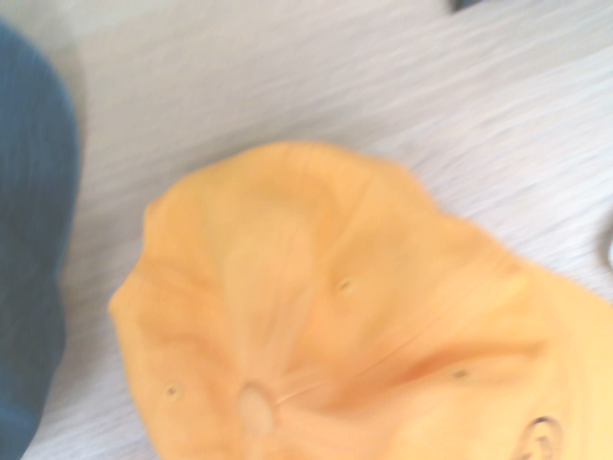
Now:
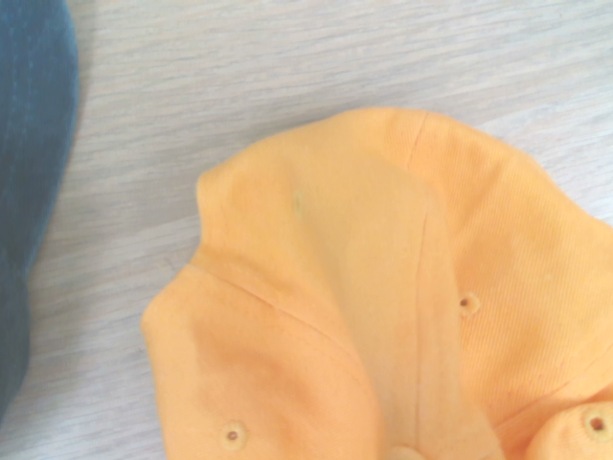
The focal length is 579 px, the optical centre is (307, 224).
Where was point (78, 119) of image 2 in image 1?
[83, 160]
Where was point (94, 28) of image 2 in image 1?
[87, 91]
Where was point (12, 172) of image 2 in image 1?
[39, 205]
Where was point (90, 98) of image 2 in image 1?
[90, 144]
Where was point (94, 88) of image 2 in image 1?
[92, 136]
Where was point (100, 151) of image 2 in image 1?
[101, 183]
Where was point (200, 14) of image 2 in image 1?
[166, 73]
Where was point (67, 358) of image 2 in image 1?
[93, 337]
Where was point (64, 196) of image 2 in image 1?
[79, 219]
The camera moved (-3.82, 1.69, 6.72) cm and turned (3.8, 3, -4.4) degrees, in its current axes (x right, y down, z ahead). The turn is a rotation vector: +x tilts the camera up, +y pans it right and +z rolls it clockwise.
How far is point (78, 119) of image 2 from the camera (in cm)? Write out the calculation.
Same point in image 1: (83, 160)
Lens distortion: small
Corrected for the turn = (83, 160) rotated by (-3.8, -3, 4.4) degrees = (53, 179)
Disparity in y = 179 - 119 = 60 px
Pixels from centre = 179 - 224 = -45 px
Depth = (focal length × move down - pixels from centre × move ahead) / disparity = (579 × 1.69 - (-45) × 6.72) / 60 = (978.51 - (-302.4)) / 60 = 1280.91 / 60 = 21.3 cm
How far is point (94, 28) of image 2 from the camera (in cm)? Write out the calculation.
Same point in image 1: (87, 91)
Lens distortion: small
Corrected for the turn = (87, 91) rotated by (-3.8, -3, 4.4) degrees = (65, 111)
Disparity in y = 111 - 28 = 83 px
Pixels from centre = 111 - 224 = -113 px
Depth = (focal length × move down - pixels from centre × move ahead) / disparity = (579 × 1.69 - (-113) × 6.72) / 83 = (978.51 - (-759.36)) / 83 = 1737.87 / 83 = 20.9 cm
